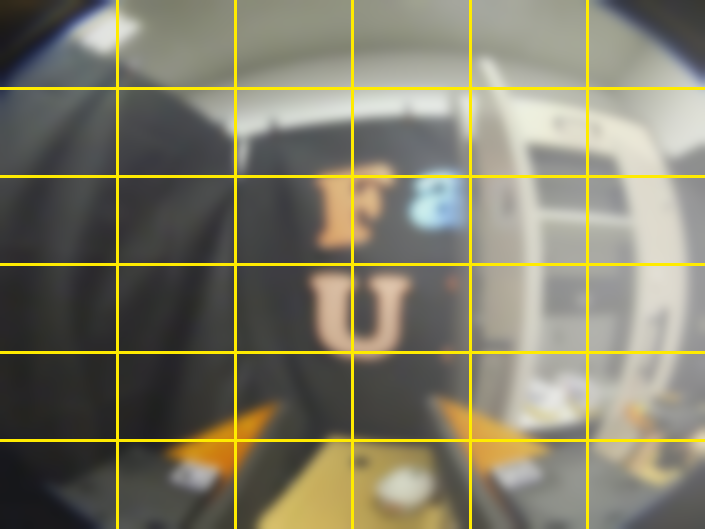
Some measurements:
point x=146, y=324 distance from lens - 0.614 metres.
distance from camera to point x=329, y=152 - 1.015 metres.
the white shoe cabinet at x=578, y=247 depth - 0.579 metres.
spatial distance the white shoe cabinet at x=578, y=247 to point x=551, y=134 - 0.361 metres.
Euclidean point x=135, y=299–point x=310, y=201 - 0.697 metres.
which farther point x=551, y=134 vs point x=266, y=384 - Point x=266, y=384.
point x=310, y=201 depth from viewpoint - 0.999 metres.
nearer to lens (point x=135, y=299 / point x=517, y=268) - Point x=517, y=268.
